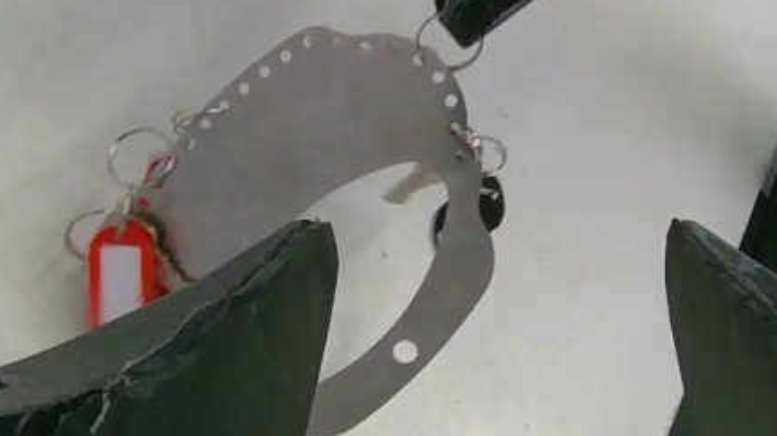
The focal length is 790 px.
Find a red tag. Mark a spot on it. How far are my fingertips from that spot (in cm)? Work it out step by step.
Where the fingertips would meet: at (496, 239), depth ≈ 14.9 cm
Red tag: at (125, 260), depth ≈ 27.7 cm
Forward = object depth - fingertip depth = 27.7 - 14.9 = 12.8 cm
Right of the fingertips ≈ -13.3 cm
Down from the fingertips ≈ 2.3 cm
Total distance = √(forward² + right² + down²) = √(12.8² + (-13.3)² + 2.3²) = 18.6 cm
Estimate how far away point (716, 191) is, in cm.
49.5
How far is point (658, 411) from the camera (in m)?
0.402
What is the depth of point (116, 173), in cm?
32.4
